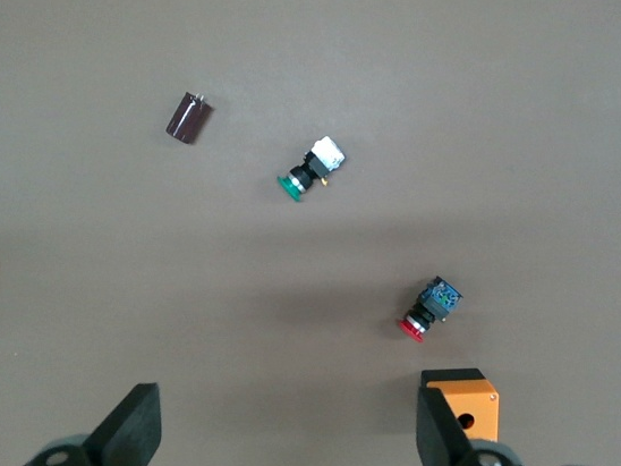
Q1. Estimate depth: the point at (209, 195). Report lengths in centimetres.
A1. 53.4 cm

Q2. Is the distance from the camera to the point at (222, 260) smaller than the distance from the camera to the point at (60, 446)?
A2. no

Q3. Measure the straight-line distance from the point at (330, 426) to the point at (612, 30). Report lengths in centimetres.
A3. 59.5 cm

Q4. What's the camera's distance to the point at (612, 30)? Report lengths in centimetres.
A4. 49.4 cm

Q5. How far off is the point at (414, 450) from whoever took this picture? Report lengths in centimetres.
A5. 58.3 cm

Q6. What's the depth of the point at (392, 442) in this frame? Report lengths in centimetres.
A6. 58.2 cm

Q7. The point at (330, 426) — depth? Report lengths in centimetres.
A7. 58.1 cm

